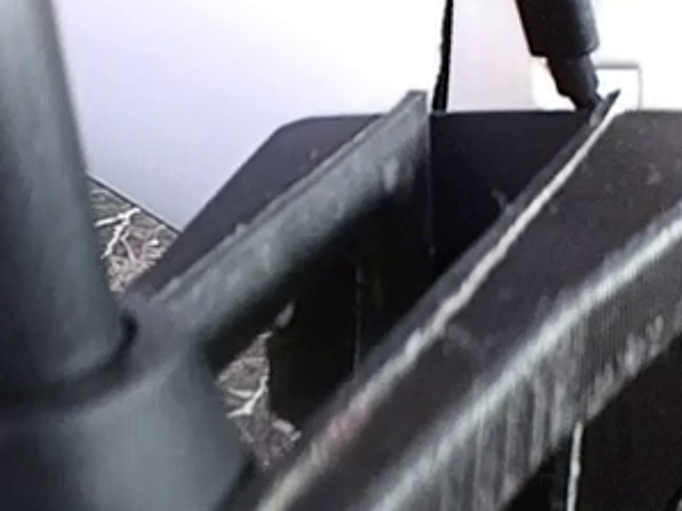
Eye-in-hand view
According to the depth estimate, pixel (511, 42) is 112 mm from the camera.
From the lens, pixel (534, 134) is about 96 mm away.
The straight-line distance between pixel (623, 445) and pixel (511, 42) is 62 mm.
